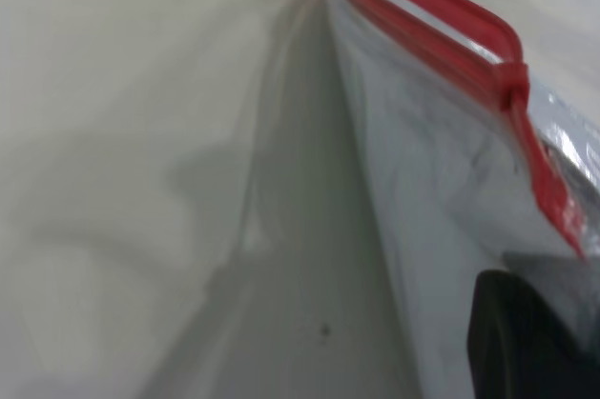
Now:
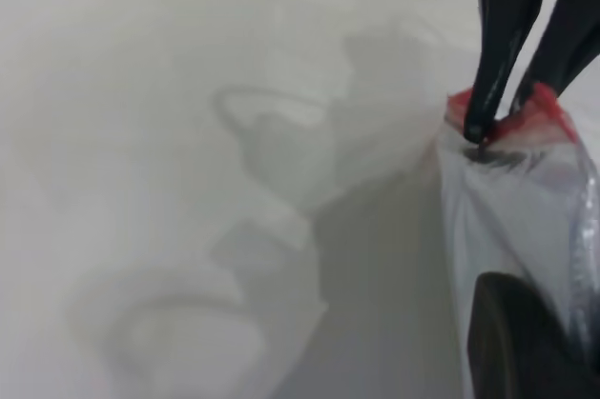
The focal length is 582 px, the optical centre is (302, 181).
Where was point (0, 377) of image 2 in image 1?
out of view
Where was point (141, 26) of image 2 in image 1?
out of view
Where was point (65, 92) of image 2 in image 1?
out of view
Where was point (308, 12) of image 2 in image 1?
out of view
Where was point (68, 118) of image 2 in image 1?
out of view
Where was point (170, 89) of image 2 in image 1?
out of view
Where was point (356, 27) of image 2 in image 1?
out of view
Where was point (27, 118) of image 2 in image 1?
out of view
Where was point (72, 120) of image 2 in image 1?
out of view
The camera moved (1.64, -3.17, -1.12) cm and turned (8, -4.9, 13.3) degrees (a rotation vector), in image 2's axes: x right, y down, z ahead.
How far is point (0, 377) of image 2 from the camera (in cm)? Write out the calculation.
In image 1: out of view, so can't triangulate
Depth ≈ 20.0 cm
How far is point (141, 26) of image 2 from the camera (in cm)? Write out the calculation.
In image 1: out of view, so can't triangulate
Depth ≈ 36.6 cm
